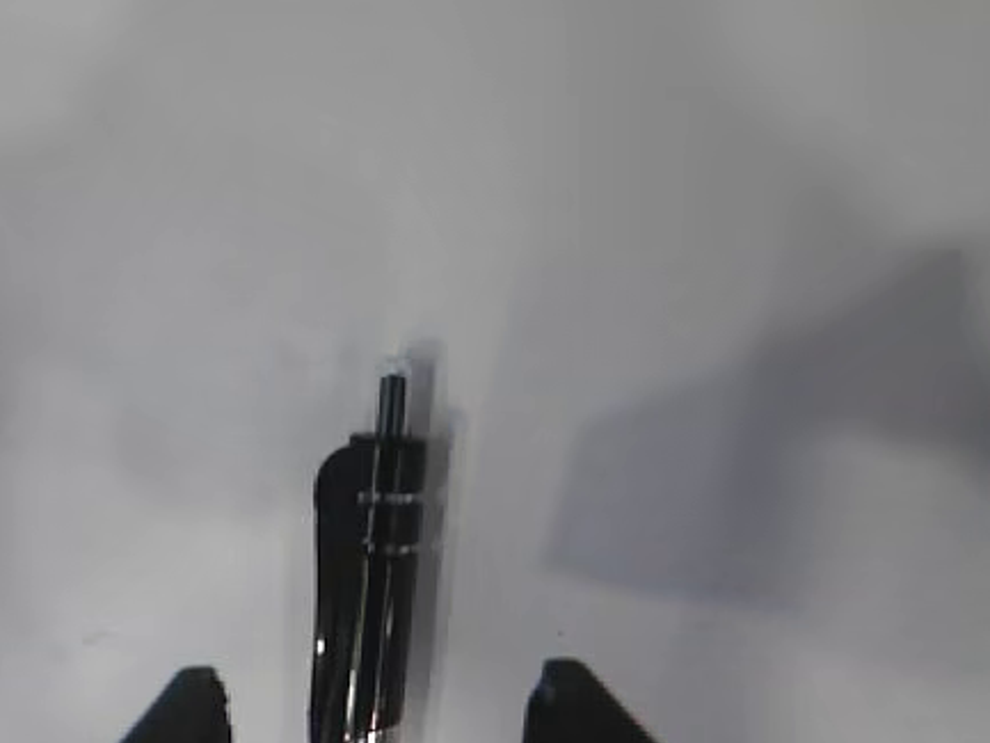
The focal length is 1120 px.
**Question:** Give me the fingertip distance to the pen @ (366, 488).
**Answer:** 4.5 centimeters

